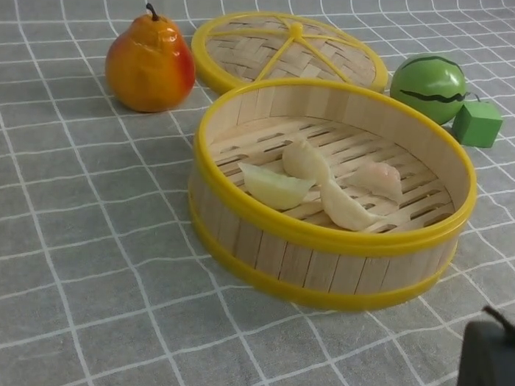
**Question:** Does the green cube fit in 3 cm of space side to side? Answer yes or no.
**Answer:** No

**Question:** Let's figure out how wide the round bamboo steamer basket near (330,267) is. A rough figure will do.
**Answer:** I'd estimate 20 cm.

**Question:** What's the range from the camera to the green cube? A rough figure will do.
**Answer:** Around 67 cm.

